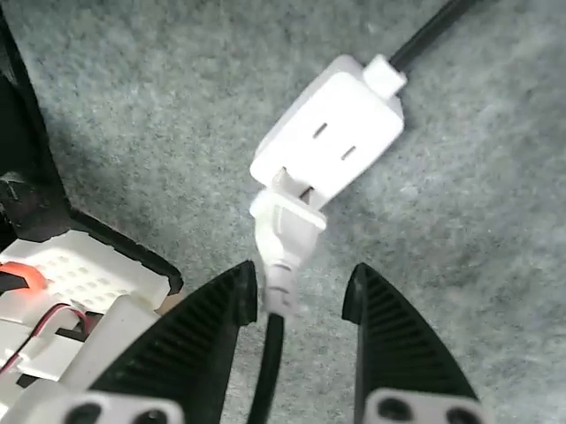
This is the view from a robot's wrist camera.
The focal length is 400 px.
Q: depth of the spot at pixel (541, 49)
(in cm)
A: Roughly 11.5 cm from the viewpoint.
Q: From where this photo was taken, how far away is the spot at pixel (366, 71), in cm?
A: Maybe 12.2 cm.
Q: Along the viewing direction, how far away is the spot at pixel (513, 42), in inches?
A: 4.6 in or so.
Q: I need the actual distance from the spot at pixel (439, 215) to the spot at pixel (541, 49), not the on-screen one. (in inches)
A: approx 2.6 in
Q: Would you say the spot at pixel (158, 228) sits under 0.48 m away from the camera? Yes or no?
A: yes
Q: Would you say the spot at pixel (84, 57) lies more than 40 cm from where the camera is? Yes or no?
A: no
